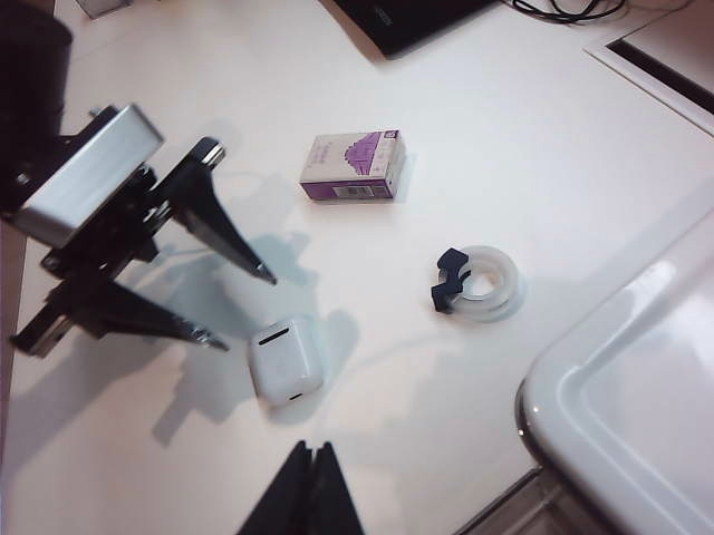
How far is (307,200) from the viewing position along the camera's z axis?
1.410ft

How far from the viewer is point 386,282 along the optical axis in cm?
35.5

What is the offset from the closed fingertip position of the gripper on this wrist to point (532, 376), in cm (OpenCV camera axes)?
(5.2, -0.9, 3.2)

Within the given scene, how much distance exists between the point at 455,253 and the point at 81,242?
22.2 centimetres

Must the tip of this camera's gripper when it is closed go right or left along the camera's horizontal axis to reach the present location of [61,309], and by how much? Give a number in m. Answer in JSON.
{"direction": "left", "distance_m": 0.149}

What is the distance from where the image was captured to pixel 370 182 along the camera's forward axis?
38.6 centimetres

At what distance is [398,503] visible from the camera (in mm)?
270

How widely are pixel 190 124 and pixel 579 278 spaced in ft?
1.436

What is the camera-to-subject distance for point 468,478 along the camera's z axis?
267 mm

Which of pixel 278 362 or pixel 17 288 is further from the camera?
pixel 17 288

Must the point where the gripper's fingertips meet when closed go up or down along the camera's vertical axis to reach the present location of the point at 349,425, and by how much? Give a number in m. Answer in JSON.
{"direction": "down", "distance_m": 0.058}

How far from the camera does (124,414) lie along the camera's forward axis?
360 millimetres

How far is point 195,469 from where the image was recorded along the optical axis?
12.51 inches

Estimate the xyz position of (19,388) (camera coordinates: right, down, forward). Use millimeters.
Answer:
(-274, 98, 406)

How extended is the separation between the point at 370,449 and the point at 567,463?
0.622 ft

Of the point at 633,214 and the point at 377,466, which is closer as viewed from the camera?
the point at 377,466

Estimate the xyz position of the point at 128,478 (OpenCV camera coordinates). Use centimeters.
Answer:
(-15.1, 13.7, 32.9)

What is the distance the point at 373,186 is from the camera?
0.389 meters

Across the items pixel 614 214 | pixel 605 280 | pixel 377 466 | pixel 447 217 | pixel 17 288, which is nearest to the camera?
pixel 377 466

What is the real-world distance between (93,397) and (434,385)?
0.255m

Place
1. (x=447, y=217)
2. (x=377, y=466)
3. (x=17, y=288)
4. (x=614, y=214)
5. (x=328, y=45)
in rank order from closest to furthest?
(x=377, y=466), (x=614, y=214), (x=447, y=217), (x=17, y=288), (x=328, y=45)

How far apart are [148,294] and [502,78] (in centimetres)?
35.4

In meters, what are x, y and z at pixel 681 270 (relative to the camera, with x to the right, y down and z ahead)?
(0.082, 0.001, 0.132)

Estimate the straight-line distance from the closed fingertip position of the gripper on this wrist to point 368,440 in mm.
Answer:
209

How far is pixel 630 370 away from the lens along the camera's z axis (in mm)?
122

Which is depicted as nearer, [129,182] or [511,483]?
[511,483]

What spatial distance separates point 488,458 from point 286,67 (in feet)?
1.529
